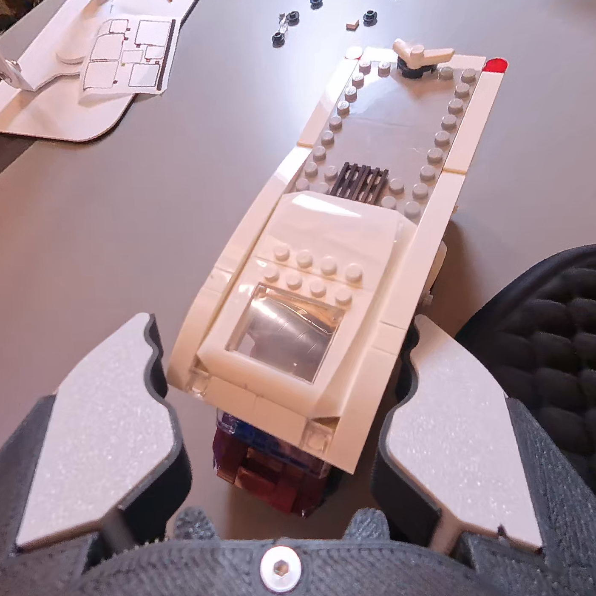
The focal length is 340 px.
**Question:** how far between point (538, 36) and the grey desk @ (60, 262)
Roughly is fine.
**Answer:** Close to 0.36 metres.

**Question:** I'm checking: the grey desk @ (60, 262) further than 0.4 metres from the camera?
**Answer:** no

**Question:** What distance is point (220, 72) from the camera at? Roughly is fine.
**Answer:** Somewhere near 0.31 metres.

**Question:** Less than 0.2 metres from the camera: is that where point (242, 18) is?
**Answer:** no

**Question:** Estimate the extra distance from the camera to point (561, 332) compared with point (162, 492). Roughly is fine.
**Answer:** That's about 0.09 metres.

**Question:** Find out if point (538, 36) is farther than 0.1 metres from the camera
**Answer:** yes

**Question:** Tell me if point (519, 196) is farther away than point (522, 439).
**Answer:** yes

